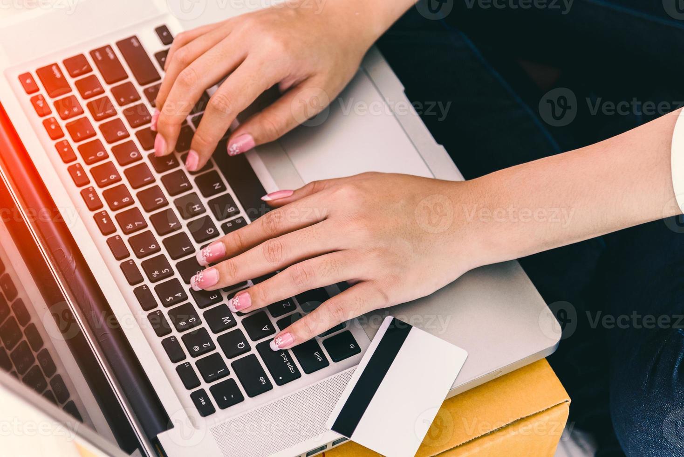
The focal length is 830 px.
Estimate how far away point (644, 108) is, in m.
0.711
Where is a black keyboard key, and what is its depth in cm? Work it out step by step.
Position in the image: (138, 61)
Endpoints: (124, 39), (152, 82)
Span in pixels = sqrt((152 - 124)**2 + (82 - 39)**2) = 51 px
Physical span ~ 3.8 cm
Depth = focal length * physical span / span in pixels = 830 * 3.8 / 51 = 61.8 cm
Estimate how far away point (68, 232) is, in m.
0.566
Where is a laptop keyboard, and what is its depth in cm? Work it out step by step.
Position in the image: (172, 222)
Endpoints: (74, 55), (271, 389)
Span in pixels = sqrt((271 - 74)**2 + (389 - 55)**2) = 388 px
Physical span ~ 27.0 cm
Depth = focal length * physical span / span in pixels = 830 * 27.0 / 388 = 57.8 cm
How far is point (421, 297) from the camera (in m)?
0.577
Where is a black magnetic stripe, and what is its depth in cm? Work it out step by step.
Position in the image: (371, 378)
Endpoints: (339, 433), (403, 322)
Span in pixels = sqrt((403 - 339)**2 + (433 - 322)**2) = 128 px
Physical span ~ 8.4 cm
Depth = focal length * physical span / span in pixels = 830 * 8.4 / 128 = 54.5 cm
